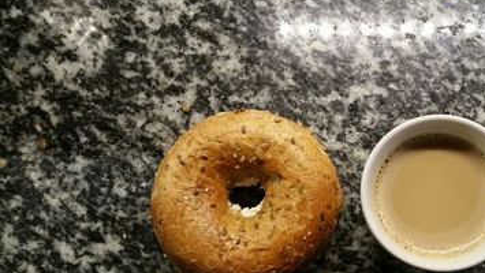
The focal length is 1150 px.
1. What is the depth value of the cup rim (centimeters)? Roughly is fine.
approximately 61 cm
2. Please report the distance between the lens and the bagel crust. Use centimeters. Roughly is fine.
approximately 63 cm
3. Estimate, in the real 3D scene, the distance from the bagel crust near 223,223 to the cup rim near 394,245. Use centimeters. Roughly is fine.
approximately 9 cm
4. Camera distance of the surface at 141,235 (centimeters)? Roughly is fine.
approximately 67 cm
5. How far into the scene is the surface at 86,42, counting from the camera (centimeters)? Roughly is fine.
approximately 68 cm
